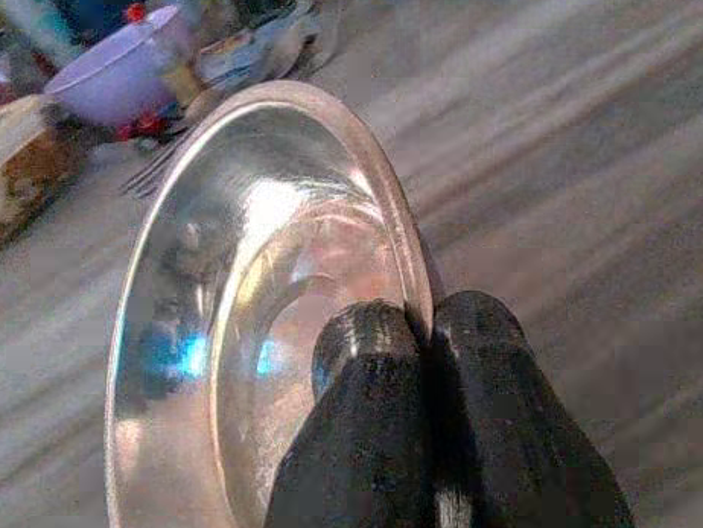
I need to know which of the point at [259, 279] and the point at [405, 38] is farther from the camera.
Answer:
The point at [405, 38].
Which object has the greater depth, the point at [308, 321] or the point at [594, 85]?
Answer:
The point at [594, 85].
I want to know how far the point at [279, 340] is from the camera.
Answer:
About 0.184 meters.
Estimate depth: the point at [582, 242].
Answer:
About 0.193 meters.
